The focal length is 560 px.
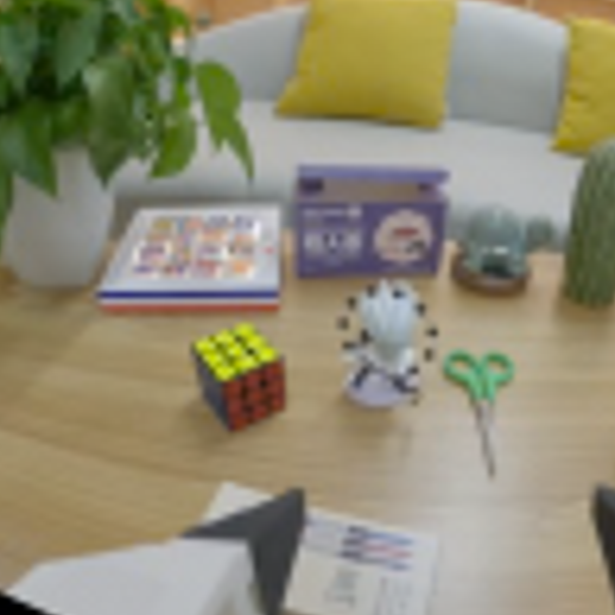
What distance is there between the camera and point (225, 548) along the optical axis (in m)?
0.102

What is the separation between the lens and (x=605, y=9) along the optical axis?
201.2 centimetres

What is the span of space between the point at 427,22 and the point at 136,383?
1.156 m

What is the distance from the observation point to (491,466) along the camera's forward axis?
1.244 ft

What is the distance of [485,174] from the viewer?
1.000 meters

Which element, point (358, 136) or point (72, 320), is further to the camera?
point (358, 136)

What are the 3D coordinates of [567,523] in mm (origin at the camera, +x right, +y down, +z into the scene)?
(167, 155, 330)

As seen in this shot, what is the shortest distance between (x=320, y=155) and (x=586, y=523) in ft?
2.905

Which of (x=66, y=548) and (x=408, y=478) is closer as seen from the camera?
(x=66, y=548)

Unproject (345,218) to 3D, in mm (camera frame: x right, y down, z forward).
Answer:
(38, -90, 563)

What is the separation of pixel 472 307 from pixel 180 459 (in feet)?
1.067

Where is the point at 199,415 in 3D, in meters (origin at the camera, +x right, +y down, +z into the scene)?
(-0.088, 0.086, 0.431)

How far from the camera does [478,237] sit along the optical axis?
55.7cm

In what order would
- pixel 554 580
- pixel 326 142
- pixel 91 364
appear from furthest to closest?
pixel 326 142 → pixel 91 364 → pixel 554 580

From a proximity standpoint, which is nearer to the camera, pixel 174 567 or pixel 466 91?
pixel 174 567

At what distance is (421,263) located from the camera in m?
0.591

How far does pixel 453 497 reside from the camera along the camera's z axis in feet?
1.179

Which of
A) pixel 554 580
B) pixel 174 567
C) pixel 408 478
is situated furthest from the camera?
pixel 408 478

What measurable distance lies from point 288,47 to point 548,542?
1.371 meters

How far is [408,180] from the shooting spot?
543mm

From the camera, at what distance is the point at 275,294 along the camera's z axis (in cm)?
53.5

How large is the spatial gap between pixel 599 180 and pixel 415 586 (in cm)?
40.9

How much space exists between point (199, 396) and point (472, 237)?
32.2 centimetres
